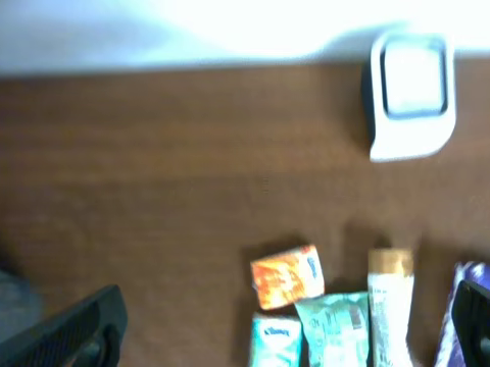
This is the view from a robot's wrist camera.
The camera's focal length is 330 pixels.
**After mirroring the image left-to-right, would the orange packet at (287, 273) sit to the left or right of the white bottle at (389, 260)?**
right

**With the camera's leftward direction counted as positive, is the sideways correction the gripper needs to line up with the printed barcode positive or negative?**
negative

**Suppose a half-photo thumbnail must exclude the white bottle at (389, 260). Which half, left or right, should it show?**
left

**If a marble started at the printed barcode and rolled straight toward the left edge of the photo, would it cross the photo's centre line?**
yes

